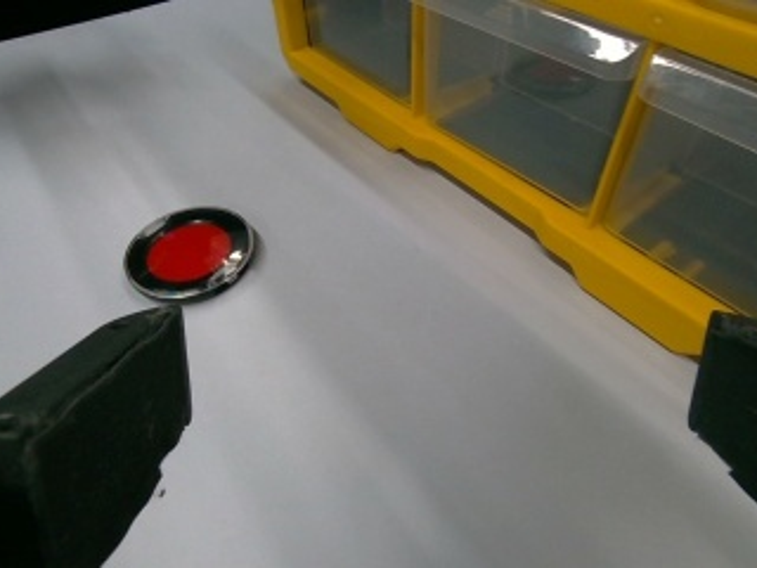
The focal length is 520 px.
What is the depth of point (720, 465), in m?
0.182
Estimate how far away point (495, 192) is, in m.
0.261
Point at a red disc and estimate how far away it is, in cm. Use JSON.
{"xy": [188, 254], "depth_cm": 25.1}
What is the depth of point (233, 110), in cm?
34.9
